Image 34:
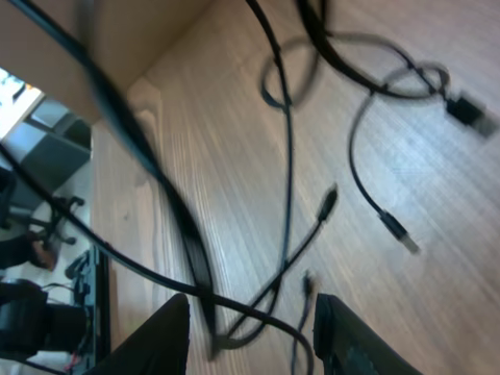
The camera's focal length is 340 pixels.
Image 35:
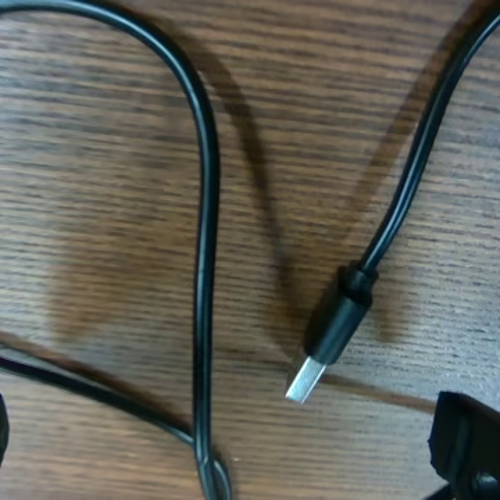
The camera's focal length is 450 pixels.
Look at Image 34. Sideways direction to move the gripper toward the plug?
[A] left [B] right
[B] right
